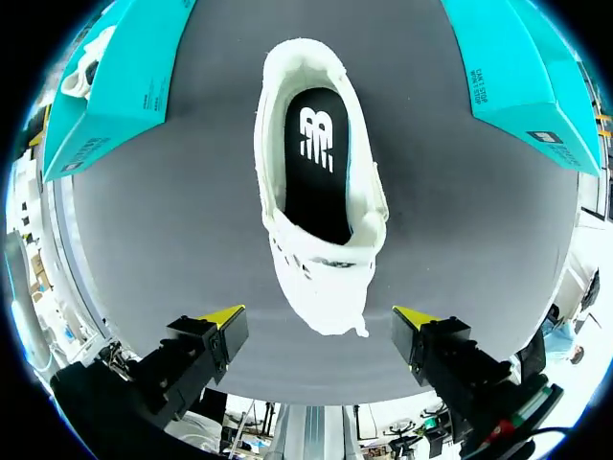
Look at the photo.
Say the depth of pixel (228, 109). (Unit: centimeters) 18.3
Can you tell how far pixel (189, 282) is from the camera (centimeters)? 26.6
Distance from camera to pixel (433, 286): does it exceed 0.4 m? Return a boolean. false
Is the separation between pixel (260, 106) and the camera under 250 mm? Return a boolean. true
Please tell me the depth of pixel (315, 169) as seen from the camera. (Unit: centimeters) 17.0
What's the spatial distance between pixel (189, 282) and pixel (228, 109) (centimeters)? 25.6
